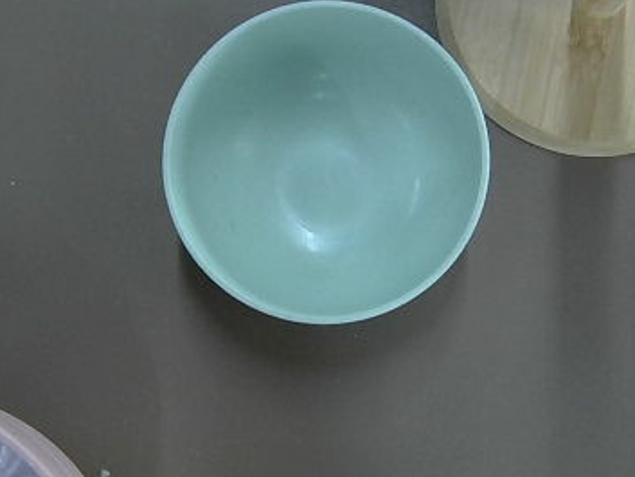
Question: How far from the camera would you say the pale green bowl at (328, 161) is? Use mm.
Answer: about 390 millimeters

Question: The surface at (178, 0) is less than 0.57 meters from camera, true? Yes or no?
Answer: yes

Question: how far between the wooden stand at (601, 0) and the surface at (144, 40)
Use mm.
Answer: about 215 millimeters

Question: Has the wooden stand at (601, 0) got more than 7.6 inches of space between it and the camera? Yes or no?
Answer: yes

